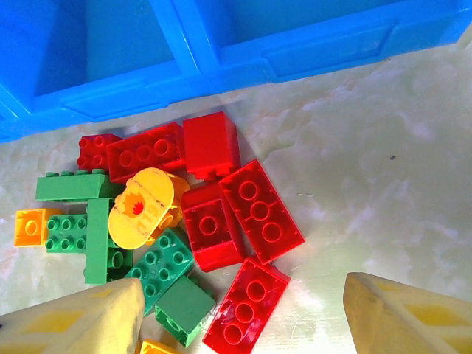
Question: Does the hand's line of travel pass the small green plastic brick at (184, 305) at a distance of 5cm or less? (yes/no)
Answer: No.

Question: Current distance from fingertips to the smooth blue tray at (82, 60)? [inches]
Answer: About 11.0in.

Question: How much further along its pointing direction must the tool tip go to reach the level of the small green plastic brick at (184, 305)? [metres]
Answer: About 0.073m.

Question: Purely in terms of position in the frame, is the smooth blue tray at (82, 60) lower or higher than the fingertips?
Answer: Higher.

